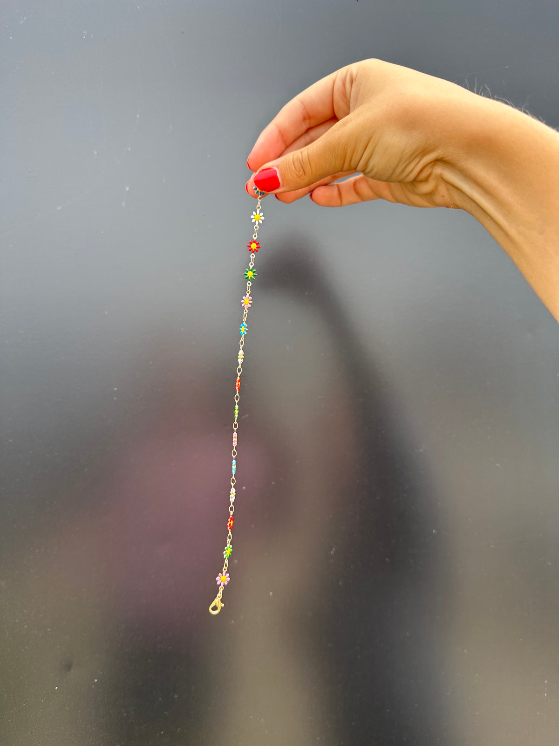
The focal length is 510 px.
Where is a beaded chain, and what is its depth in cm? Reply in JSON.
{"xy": [242, 333], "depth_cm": 25.9}
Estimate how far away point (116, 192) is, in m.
0.271
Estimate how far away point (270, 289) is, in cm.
26.8
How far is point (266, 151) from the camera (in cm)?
26.0
